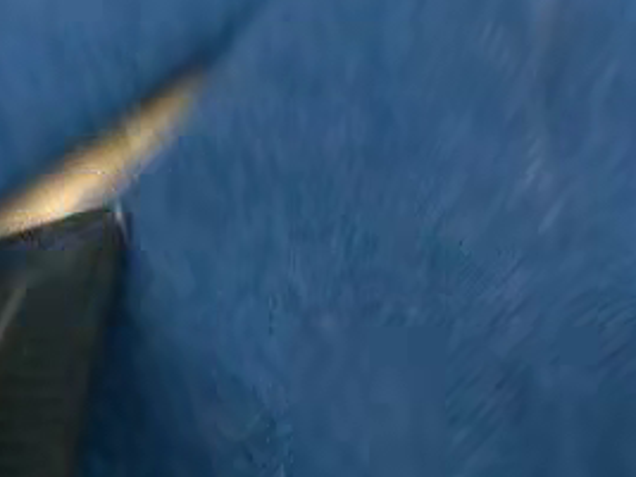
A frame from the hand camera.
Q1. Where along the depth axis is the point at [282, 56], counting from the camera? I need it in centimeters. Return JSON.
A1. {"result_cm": 11.5}

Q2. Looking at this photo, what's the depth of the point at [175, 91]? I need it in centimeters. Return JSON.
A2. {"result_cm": 12.8}

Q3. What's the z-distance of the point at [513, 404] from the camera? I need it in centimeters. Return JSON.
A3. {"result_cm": 9.8}

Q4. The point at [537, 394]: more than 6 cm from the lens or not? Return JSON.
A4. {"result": true}

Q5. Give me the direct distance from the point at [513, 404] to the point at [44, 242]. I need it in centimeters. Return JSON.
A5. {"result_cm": 4.9}

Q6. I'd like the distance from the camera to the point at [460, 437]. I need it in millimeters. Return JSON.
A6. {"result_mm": 97}

